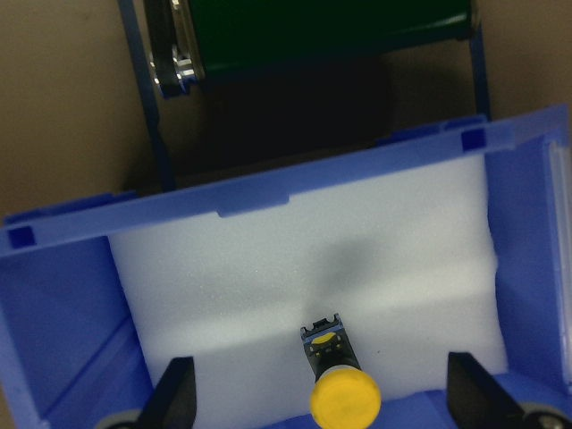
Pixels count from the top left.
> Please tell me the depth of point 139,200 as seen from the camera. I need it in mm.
170 millimeters.
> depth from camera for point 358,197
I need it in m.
0.291 meters.
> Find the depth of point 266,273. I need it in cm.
29.5 centimeters.
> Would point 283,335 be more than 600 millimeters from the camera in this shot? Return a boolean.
False
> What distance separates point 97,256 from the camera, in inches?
10.5 inches.
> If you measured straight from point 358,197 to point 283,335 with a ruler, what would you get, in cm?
11.4 centimeters.
